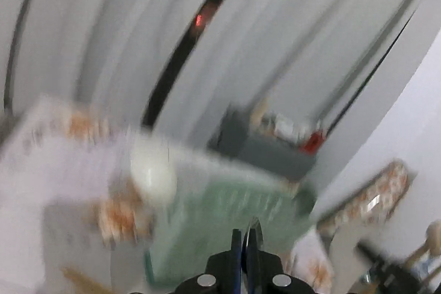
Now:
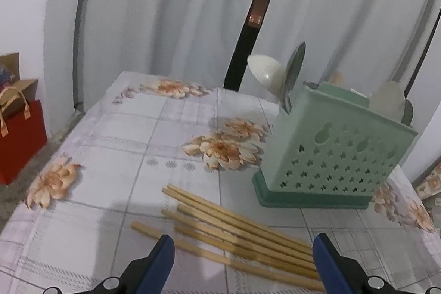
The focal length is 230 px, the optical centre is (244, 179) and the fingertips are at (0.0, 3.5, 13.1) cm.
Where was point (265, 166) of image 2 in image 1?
[153, 252]
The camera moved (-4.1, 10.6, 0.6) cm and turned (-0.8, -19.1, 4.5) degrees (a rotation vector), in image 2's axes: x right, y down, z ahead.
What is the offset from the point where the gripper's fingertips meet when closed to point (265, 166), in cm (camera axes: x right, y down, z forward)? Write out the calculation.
Same point in image 1: (153, 252)
Lens distortion: too large to triangulate
Estimated depth ~ 27.0 cm
Right of the camera = (x - centre x) * depth / focal length = (265 - 244) * 27.0 / 230 = 2.5 cm
Down from the camera = (y - centre y) * depth / focal length = (166 - 179) * 27.0 / 230 = -1.5 cm
Offset = (right, down, depth) - fingertips = (2.5, -1.5, 27.0) - (0.0, 3.5, 13.1) = (2.5, -5.0, 13.9) cm
Between the fingers? no
